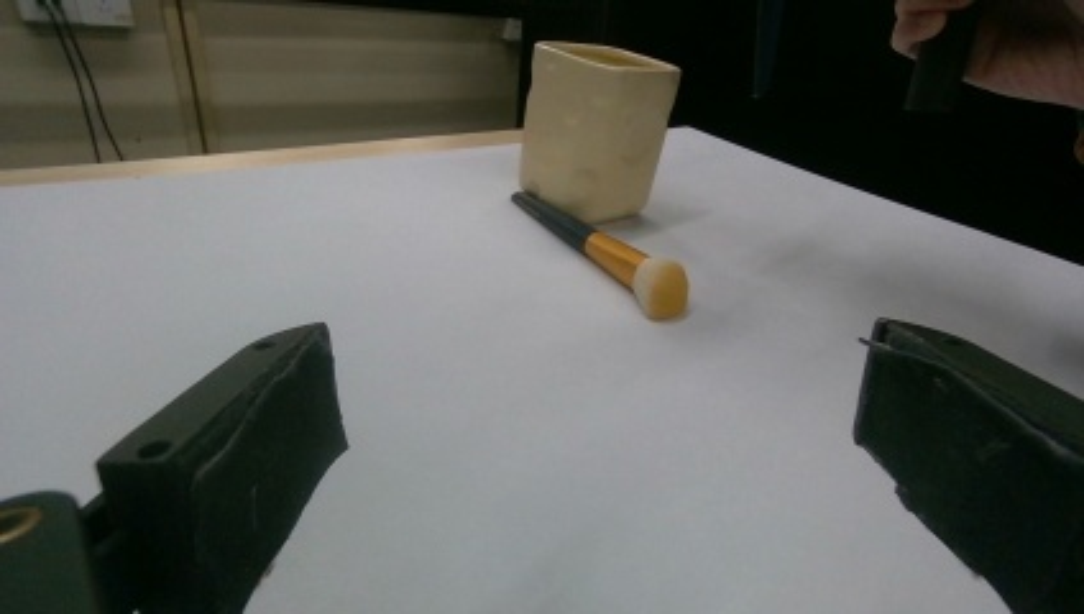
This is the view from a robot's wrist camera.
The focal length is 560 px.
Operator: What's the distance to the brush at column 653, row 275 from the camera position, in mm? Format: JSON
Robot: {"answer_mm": 304}
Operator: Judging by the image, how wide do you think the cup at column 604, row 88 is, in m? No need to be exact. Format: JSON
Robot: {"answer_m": 0.10}
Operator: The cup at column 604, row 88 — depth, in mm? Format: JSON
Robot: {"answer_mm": 341}
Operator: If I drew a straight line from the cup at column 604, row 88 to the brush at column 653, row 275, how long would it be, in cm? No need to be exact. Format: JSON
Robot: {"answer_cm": 12}
